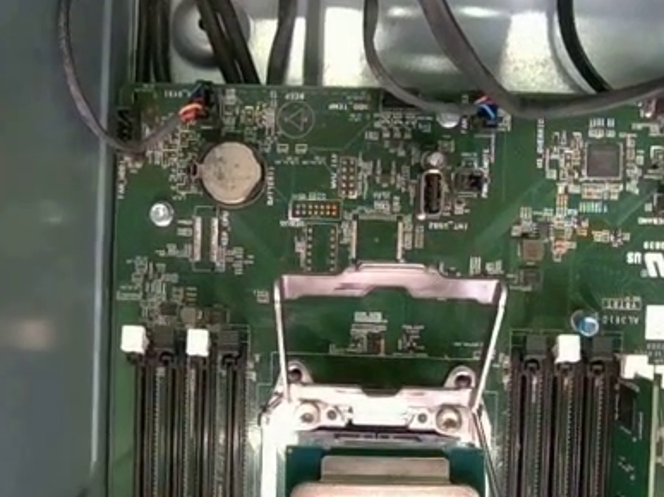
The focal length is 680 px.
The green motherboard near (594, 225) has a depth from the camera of twenty-two centimetres.
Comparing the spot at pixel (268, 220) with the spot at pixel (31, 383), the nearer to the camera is the spot at pixel (31, 383).
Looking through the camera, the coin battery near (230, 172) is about twenty-two centimetres away.
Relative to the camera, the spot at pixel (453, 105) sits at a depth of nineteen centimetres.
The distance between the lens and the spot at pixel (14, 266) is seventeen centimetres.
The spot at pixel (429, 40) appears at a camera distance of twenty-four centimetres.
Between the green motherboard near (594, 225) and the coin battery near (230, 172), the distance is twelve centimetres.
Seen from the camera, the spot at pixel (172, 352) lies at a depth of twenty-one centimetres.
